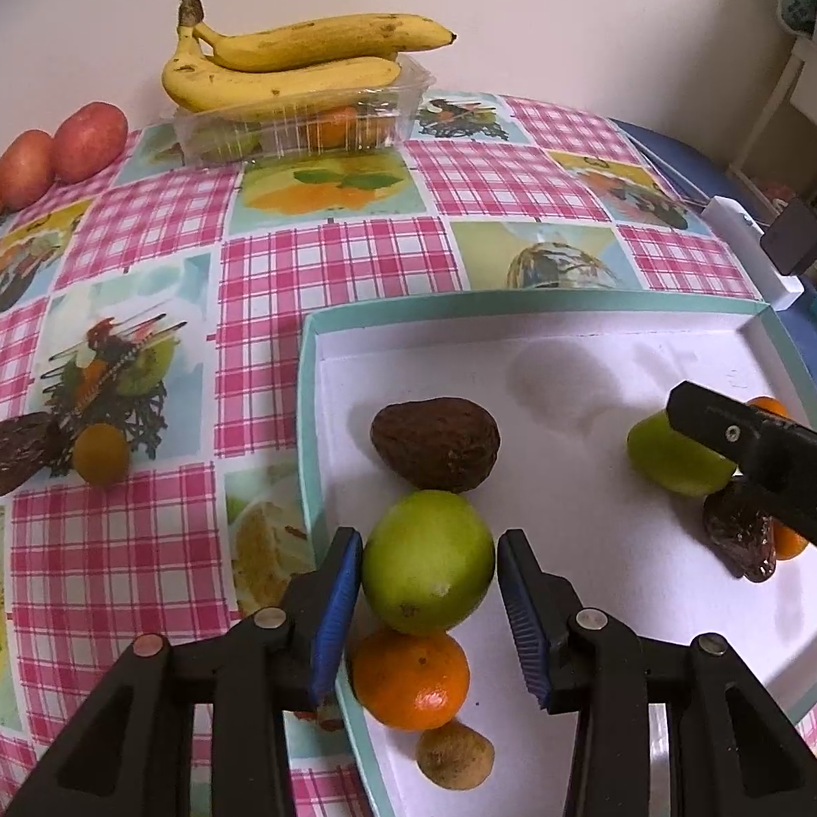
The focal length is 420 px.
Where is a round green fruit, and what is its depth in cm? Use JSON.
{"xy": [427, 562], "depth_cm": 10.0}
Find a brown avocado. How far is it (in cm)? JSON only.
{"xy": [435, 442], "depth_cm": 14.0}
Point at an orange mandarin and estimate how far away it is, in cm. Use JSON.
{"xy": [411, 679], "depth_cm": 10.5}
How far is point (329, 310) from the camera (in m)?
0.155
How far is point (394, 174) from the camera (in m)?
0.241
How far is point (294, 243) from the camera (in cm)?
20.3
